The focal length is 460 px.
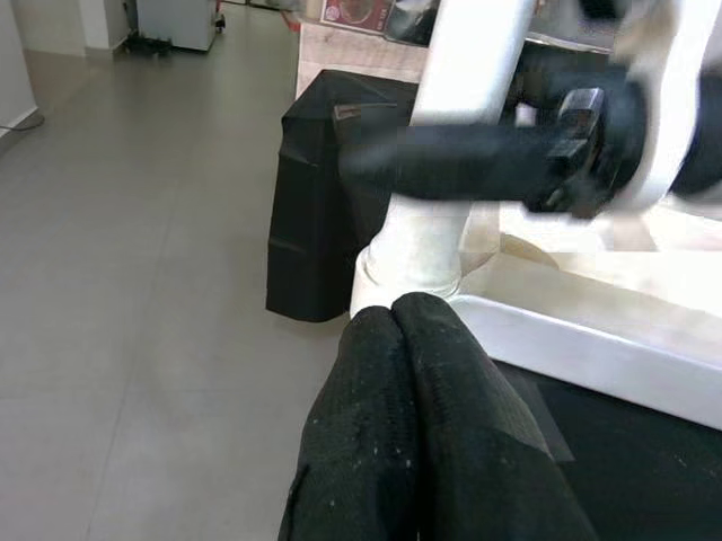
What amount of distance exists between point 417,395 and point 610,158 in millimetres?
115

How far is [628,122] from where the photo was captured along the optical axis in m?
0.140

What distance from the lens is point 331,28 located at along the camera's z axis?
1132 mm

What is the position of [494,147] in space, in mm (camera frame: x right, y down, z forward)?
(39, -37, 135)

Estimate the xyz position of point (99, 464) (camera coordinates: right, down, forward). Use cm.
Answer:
(-46.9, 34.6, 80.8)

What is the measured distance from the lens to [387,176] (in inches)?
5.53

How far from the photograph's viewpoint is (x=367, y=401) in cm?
6.3

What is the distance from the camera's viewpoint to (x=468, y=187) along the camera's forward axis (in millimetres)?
142

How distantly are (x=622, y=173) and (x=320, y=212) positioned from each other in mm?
725

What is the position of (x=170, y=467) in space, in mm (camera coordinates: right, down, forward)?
(-349, 356, 824)

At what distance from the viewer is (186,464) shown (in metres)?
0.830

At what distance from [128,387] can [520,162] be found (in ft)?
3.212

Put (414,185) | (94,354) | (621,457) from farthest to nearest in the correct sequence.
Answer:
(94,354) → (621,457) → (414,185)

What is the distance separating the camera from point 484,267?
27.1cm

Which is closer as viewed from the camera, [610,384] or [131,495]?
[610,384]

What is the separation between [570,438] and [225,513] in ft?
2.396

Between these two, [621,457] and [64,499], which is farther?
[64,499]

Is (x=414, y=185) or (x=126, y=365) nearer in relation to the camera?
(x=414, y=185)

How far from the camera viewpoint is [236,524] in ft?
2.532

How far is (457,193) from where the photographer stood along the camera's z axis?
144 mm

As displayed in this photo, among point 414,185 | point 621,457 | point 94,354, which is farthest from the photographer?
point 94,354

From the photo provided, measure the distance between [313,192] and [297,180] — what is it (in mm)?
35

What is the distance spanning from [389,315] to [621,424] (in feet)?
0.698
